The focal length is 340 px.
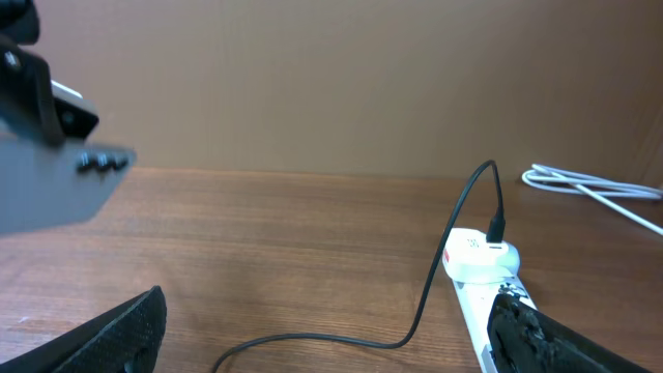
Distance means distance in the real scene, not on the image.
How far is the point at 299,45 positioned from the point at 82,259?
434 mm

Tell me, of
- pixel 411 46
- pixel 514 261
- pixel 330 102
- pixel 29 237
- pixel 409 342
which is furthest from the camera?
pixel 330 102

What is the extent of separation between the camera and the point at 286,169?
0.654 metres

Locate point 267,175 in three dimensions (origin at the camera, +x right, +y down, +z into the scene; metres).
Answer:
(-0.115, -0.019, 0.639)

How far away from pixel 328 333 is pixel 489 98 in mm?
473

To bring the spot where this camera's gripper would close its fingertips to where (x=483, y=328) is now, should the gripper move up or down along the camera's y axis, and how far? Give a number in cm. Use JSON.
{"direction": "down", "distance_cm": 9.1}

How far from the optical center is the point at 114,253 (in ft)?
1.370

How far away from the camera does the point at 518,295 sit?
324 mm

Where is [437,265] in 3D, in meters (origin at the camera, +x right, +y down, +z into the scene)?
(0.131, 0.096, 0.400)

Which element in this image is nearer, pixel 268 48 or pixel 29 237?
pixel 29 237

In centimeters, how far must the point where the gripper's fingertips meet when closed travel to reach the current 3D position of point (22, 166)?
18.9

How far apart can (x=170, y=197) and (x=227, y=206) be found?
105 mm

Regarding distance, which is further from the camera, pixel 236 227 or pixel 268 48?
pixel 268 48

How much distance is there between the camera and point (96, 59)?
1.915 ft

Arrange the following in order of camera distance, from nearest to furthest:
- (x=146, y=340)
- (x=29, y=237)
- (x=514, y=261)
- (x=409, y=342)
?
(x=146, y=340) → (x=409, y=342) → (x=514, y=261) → (x=29, y=237)

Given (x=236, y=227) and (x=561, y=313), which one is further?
(x=236, y=227)

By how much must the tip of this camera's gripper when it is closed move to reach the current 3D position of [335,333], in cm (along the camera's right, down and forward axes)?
(0.7, 10.3, 21.8)

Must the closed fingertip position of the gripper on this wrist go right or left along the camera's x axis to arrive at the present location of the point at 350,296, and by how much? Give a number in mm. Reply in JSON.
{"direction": "right", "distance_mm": 24}

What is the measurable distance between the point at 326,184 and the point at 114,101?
42.2 centimetres

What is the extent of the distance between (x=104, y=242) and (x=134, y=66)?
0.324 metres

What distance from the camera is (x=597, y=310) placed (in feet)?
1.124

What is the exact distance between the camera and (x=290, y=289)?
364 mm

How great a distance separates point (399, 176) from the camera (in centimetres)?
64.2

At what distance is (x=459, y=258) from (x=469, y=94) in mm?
346

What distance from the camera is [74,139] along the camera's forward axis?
27.7 centimetres

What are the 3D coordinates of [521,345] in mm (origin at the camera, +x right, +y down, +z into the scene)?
(46, 38, 80)

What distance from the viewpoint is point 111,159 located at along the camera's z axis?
22.7cm
